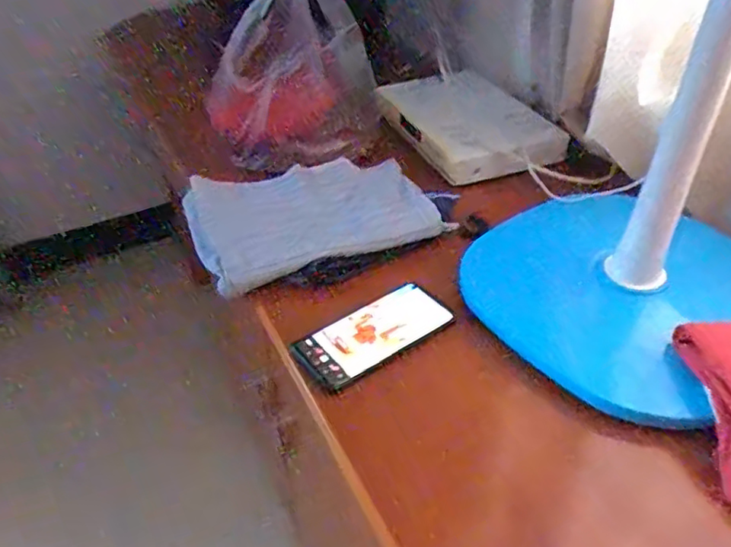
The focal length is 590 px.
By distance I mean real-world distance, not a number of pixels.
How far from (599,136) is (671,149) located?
0.676 feet

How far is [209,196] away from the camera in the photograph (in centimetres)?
72.4

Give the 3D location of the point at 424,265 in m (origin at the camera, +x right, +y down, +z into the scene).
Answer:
(0.071, -0.010, 0.712)

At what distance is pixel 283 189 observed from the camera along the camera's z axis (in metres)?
0.75

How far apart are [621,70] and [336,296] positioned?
407 millimetres

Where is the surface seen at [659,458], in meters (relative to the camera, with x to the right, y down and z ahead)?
(0.418, 0.263, 0.847)

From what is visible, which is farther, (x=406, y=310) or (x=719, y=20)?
(x=406, y=310)

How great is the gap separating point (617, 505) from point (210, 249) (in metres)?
0.68

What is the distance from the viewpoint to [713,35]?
44.5 cm

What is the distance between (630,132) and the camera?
0.70 meters

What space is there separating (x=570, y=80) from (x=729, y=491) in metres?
0.57

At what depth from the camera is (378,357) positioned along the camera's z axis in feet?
1.86

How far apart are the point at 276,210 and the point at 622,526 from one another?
66.2 centimetres

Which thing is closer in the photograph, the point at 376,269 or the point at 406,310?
the point at 406,310

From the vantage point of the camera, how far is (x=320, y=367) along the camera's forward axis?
21.89 inches

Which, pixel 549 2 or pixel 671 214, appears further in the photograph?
pixel 549 2

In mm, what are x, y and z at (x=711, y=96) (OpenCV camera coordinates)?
(277, -142, 478)

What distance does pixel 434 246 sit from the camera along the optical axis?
71.5 centimetres

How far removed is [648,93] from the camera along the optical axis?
67.5cm

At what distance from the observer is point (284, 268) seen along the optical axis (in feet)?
2.15

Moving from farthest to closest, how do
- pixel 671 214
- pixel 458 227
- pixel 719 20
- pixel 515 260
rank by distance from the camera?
pixel 458 227 > pixel 515 260 > pixel 671 214 > pixel 719 20

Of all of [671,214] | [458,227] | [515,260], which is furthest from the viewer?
[458,227]

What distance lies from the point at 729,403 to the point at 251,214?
20.97 inches
